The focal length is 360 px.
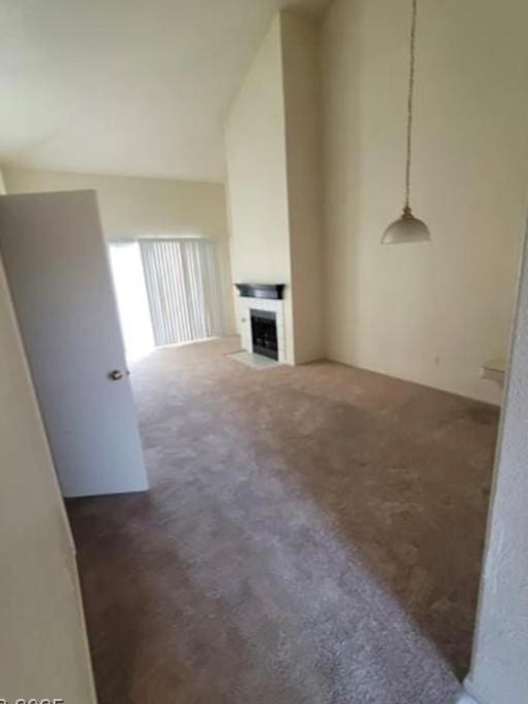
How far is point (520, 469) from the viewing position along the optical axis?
945mm

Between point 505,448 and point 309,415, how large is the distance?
9.07 ft

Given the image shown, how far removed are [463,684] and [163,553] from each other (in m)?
1.45

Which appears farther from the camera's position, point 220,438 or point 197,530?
point 220,438

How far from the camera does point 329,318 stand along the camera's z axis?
17.8 feet

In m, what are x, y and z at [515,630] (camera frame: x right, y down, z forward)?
(0.72, 0.80, 1.09)

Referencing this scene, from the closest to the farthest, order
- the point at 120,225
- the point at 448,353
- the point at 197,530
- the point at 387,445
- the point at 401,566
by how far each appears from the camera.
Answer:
1. the point at 401,566
2. the point at 197,530
3. the point at 387,445
4. the point at 448,353
5. the point at 120,225

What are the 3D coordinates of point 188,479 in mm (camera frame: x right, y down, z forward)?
(-574, 956, 2731)

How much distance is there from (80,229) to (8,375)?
1.37m

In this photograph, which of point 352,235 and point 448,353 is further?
point 352,235

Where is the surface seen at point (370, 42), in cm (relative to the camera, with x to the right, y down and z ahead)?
(125, -363, 404)

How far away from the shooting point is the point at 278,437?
3.29 m

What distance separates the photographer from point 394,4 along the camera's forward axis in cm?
373

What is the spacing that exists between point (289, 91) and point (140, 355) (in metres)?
4.87

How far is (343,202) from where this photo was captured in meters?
4.81

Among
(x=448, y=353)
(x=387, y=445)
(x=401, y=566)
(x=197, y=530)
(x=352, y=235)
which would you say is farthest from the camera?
(x=352, y=235)

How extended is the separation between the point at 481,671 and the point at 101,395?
7.44ft

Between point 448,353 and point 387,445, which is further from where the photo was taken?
point 448,353

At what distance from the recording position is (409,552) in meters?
1.95

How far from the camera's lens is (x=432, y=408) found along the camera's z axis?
3721 mm

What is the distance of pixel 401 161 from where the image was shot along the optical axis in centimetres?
403

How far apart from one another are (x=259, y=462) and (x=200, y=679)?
1536 millimetres

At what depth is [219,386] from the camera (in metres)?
4.71
